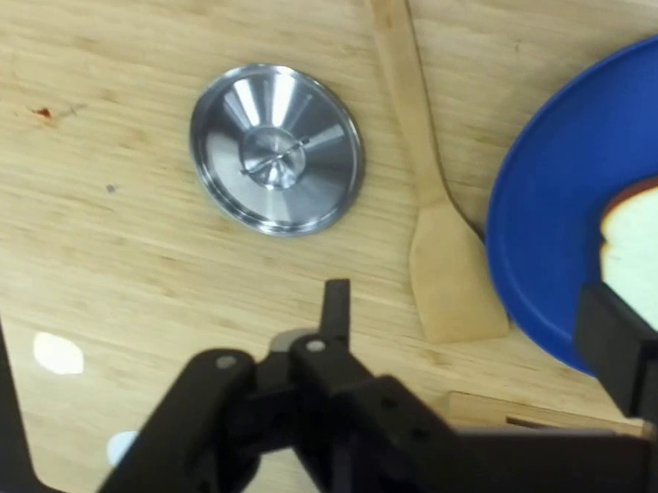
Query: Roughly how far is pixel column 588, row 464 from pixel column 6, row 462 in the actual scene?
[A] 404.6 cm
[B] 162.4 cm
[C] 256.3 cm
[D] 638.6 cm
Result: [C]
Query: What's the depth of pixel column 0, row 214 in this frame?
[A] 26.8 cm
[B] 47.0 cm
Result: [B]
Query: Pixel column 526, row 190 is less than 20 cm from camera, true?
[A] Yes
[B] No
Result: [B]
